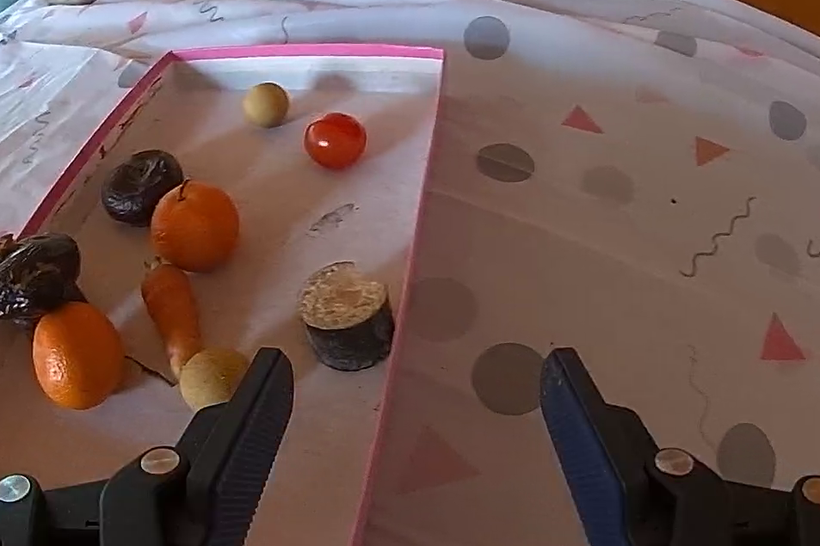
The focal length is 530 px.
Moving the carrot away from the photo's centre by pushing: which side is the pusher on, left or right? Right.
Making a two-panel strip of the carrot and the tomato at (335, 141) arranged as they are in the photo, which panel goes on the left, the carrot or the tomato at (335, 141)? The carrot.
